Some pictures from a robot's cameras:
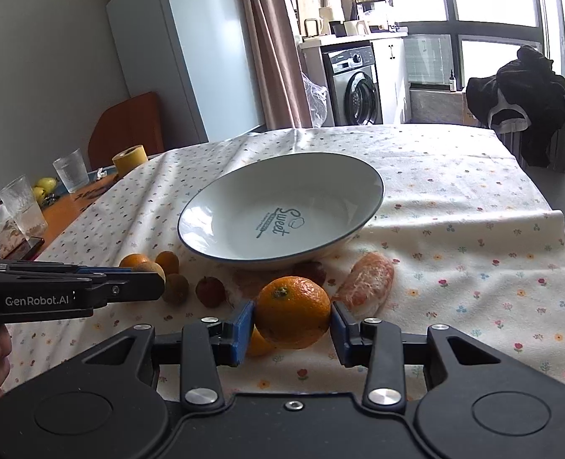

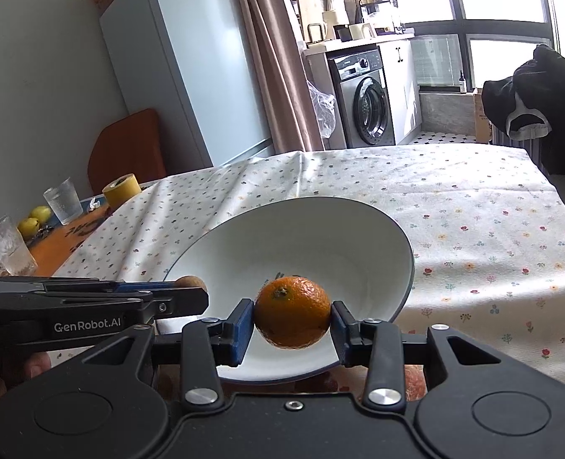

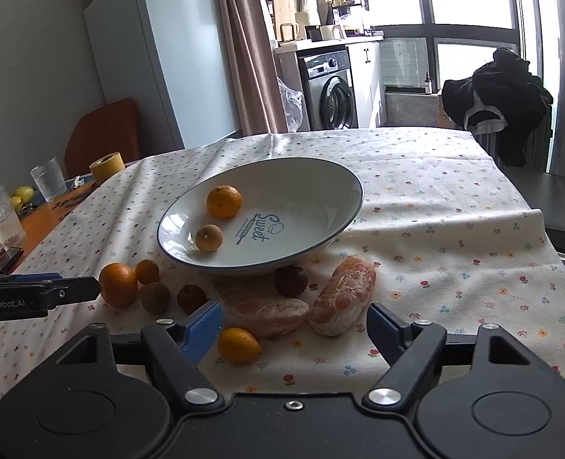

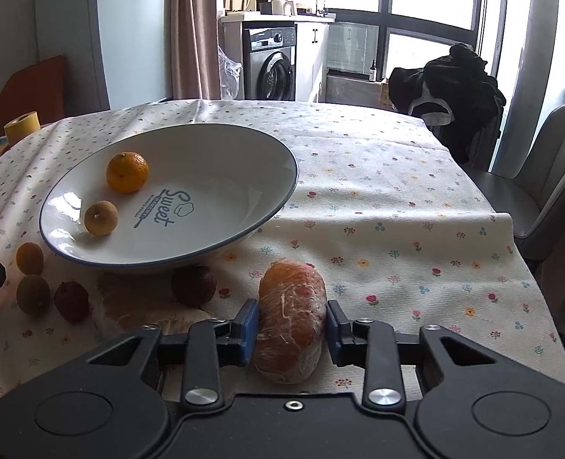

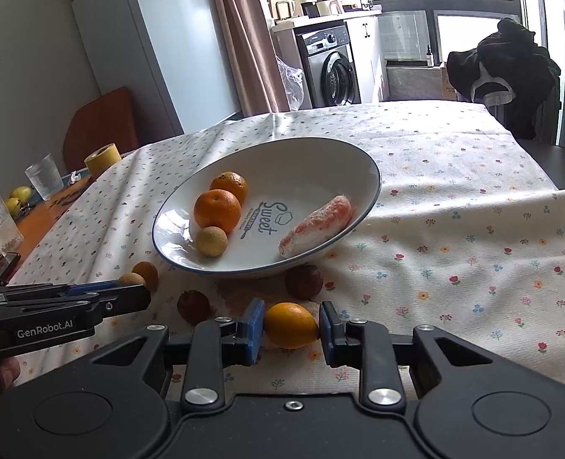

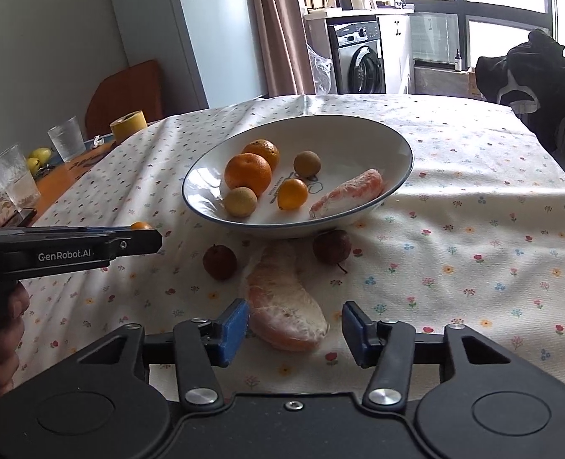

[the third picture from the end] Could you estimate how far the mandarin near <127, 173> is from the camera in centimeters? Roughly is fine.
25 cm
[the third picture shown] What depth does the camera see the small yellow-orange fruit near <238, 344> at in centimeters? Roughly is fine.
19 cm
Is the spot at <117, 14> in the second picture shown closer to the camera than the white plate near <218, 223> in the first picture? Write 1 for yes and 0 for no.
0
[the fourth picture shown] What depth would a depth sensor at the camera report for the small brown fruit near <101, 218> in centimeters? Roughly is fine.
20 cm
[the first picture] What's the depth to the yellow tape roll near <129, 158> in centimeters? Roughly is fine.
63 cm
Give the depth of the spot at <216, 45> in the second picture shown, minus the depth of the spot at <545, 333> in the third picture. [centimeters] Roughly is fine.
86 cm
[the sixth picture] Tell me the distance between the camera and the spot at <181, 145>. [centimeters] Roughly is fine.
48 cm
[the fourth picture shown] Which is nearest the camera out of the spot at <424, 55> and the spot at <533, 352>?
the spot at <533, 352>
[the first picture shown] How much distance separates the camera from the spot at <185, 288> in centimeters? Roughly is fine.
26 cm
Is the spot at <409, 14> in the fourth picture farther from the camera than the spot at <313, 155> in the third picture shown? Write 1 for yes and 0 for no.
1
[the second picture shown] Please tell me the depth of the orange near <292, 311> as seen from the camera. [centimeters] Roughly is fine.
13 cm
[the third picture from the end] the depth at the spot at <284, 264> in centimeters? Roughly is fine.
15 cm
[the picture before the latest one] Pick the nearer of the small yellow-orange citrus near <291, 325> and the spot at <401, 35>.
the small yellow-orange citrus near <291, 325>
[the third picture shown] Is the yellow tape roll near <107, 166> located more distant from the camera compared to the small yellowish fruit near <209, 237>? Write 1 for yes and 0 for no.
1
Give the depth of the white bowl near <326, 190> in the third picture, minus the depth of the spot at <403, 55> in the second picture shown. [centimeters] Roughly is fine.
-177 cm
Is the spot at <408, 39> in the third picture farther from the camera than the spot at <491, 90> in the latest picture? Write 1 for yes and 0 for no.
1
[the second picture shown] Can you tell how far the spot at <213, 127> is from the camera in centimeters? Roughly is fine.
109 cm
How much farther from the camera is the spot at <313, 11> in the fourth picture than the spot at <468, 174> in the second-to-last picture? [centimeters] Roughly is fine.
186 cm
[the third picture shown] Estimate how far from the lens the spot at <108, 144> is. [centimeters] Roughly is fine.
112 cm
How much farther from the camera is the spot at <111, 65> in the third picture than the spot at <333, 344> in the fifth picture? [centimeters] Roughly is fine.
100 cm
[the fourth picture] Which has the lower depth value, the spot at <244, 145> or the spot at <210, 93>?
the spot at <244, 145>
